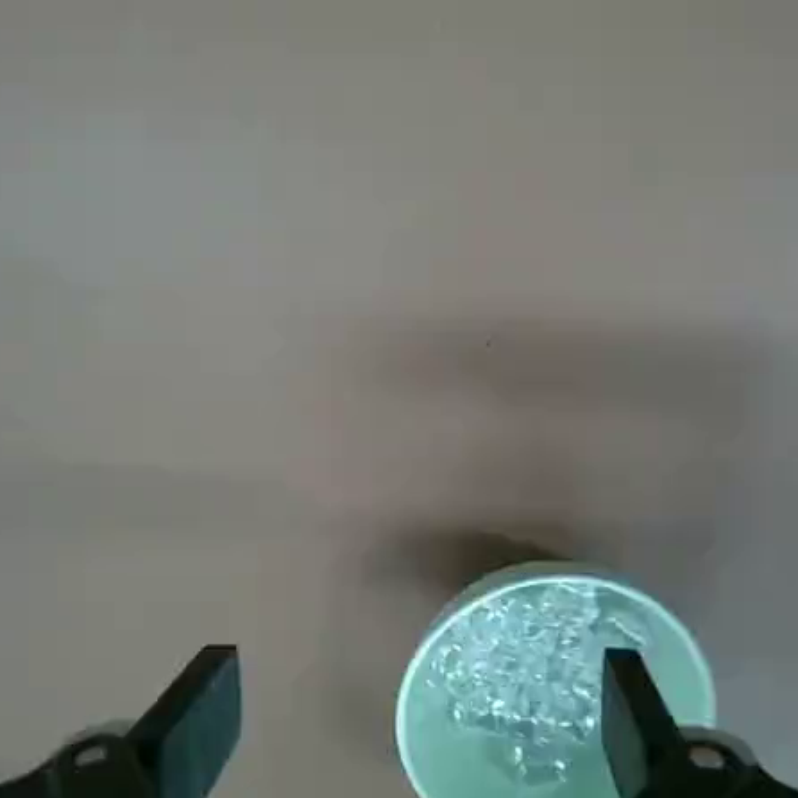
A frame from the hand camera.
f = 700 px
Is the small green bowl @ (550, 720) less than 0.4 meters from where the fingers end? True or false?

True.

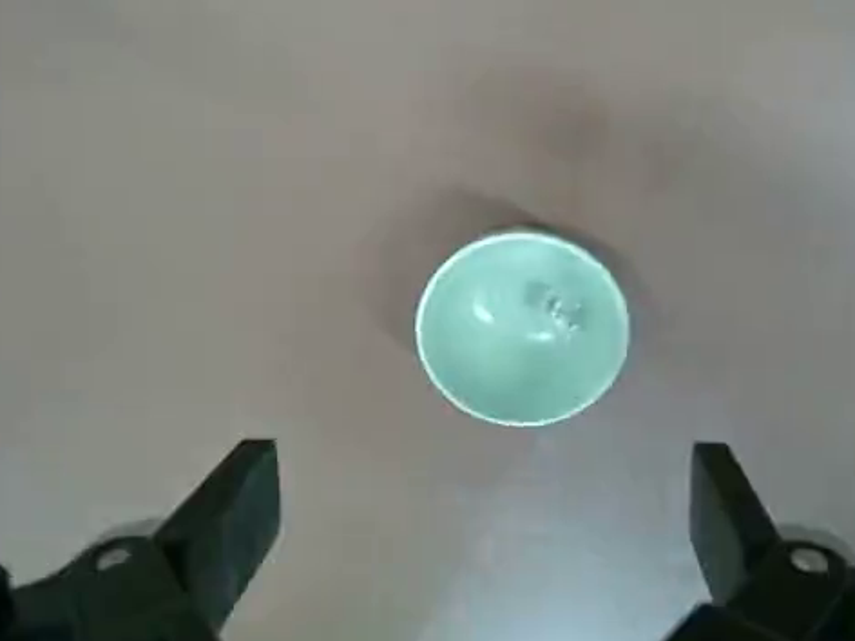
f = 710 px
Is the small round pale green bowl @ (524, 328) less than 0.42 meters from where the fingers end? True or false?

True.

